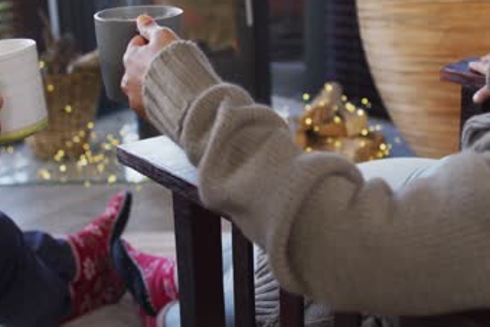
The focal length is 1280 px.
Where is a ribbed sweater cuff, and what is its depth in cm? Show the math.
Position in the image: (176, 85)
Opposite edges: (157, 127), (193, 43)
Size in pixels = sqrt((193 - 157)^2 + (127 - 43)^2) = 91 px
True size: about 10.6 cm
Depth = focal length * true size / size in pixels = 1280 * 10.6 / 91 = 149.1 cm
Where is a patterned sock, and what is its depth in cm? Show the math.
Position in the image: (98, 258)
Opposite edges: (84, 313), (120, 192)
Size in pixels = sqrt((120 - 84)^2 + (313 - 192)^2) = 126 px
True size: about 23.1 cm
Depth = focal length * true size / size in pixels = 1280 * 23.1 / 126 = 234.7 cm
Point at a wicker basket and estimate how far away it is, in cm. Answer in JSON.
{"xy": [469, 28], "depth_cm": 278.0}
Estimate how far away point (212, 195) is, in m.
1.432
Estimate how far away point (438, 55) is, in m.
2.840
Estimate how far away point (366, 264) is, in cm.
138.4
